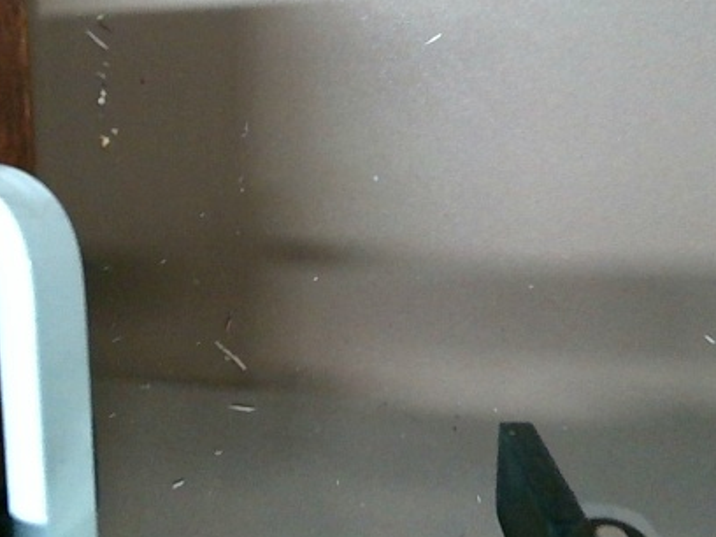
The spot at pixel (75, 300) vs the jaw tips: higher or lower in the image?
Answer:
higher
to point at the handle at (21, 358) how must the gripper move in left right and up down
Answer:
4.0 cm left; 4.1 cm up
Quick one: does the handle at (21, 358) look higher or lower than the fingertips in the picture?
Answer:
higher
